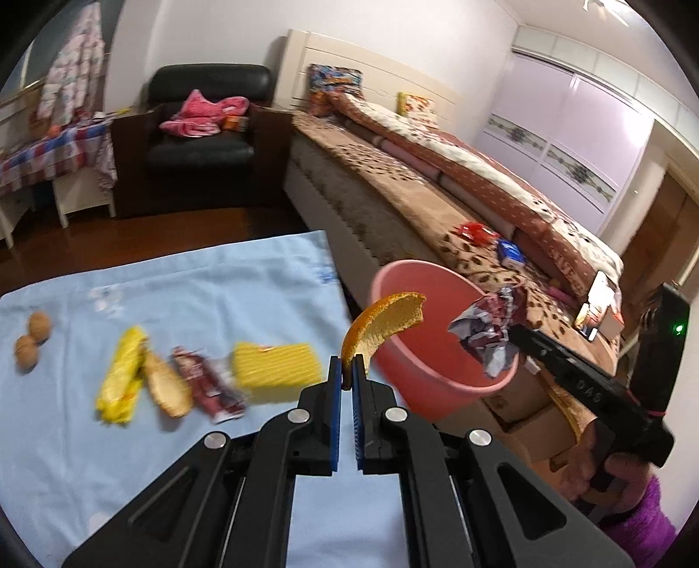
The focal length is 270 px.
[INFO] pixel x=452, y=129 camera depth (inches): 86.4
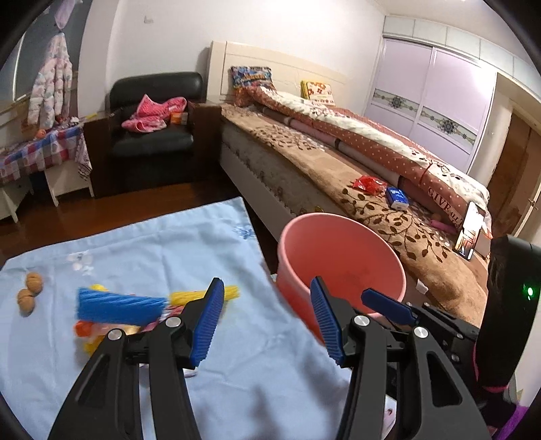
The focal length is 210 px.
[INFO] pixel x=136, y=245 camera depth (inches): 11.1
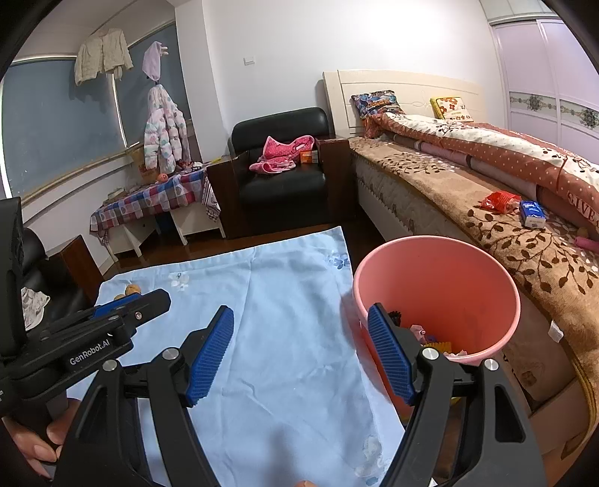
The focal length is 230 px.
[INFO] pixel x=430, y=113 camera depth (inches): 63.4
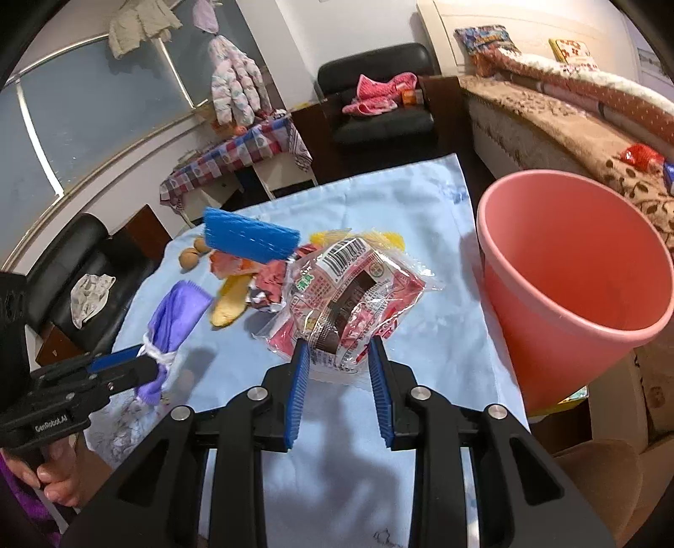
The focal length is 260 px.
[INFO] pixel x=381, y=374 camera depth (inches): 3.6
